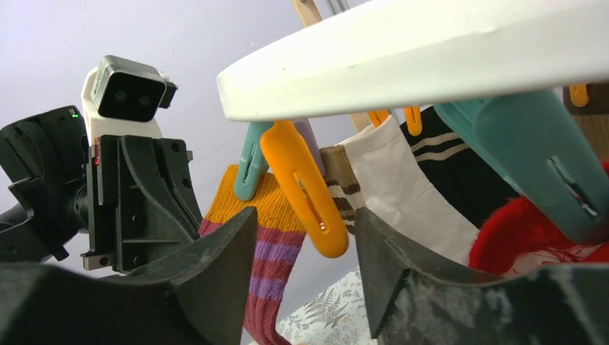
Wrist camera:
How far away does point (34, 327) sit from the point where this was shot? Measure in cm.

That's 3 cm.

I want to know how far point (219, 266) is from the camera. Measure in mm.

The camera is 89 mm from point (219, 266).

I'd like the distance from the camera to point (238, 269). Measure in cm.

It's roughly 11 cm from the lens.

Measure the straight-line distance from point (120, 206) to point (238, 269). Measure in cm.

Around 15 cm, point to point.

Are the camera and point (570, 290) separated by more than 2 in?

no

